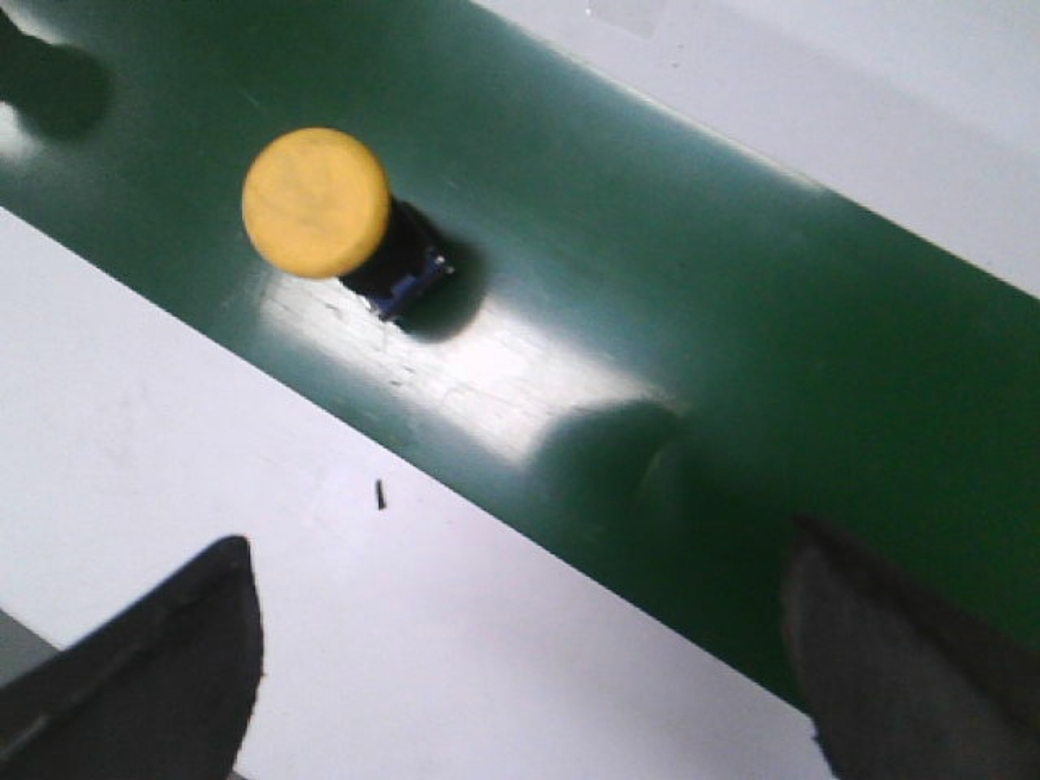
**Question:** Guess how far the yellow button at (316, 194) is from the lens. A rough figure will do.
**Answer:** approximately 7 inches

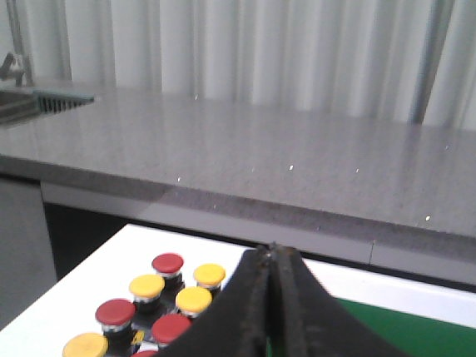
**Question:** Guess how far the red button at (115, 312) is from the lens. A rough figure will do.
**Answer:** approximately 16 inches

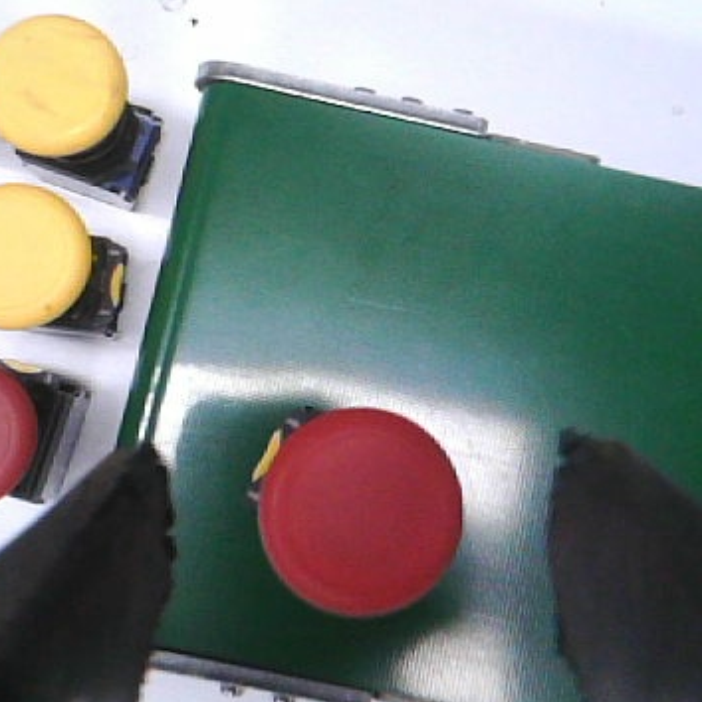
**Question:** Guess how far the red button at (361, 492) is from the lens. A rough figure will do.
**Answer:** approximately 7 inches

